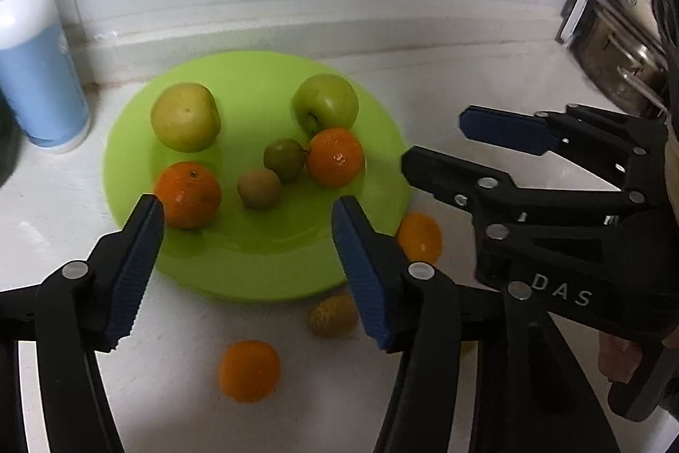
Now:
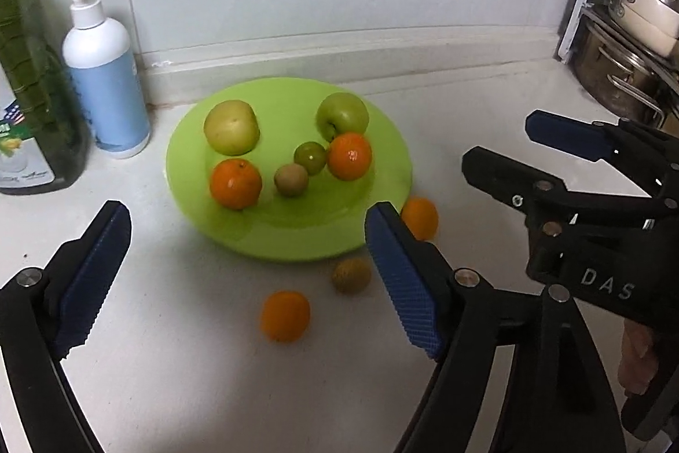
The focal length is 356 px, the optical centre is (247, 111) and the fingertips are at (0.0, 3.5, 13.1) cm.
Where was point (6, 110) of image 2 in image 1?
out of view
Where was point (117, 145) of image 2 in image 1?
[49, 139]
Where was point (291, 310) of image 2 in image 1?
[256, 365]
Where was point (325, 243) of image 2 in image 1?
[301, 275]
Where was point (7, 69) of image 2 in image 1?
out of view
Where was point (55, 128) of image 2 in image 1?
out of view
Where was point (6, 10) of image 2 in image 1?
out of view
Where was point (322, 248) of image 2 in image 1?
[297, 284]
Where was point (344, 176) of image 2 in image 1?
[326, 184]
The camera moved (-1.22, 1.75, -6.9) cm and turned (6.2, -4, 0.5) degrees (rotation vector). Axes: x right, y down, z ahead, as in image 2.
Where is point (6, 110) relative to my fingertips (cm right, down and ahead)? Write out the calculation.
Same point in image 1: out of view, so can't triangulate
Estimated depth ≈ 23.2 cm
Right of the camera ≈ -18.8 cm
Down from the camera ≈ 0.0 cm
From the fingertips = (right, down, depth) - fingertips = (-18.8, 0.0, 23.2) - (0.0, 3.5, 13.1) = (-18.8, -3.5, 10.1) cm
Between the fingers? no
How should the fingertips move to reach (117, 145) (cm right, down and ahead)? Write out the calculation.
Same point in image 1: (49, 139)
Lens distortion: too large to triangulate
Estimated depth ≈ 31.9 cm
Right of the camera ≈ -12.2 cm
Down from the camera ≈ 3.2 cm
From the fingertips = (right, down, depth) - fingertips = (-12.2, 3.2, 31.9) - (0.0, 3.5, 13.1) = (-12.2, -0.3, 18.8) cm
Between the fingers? no
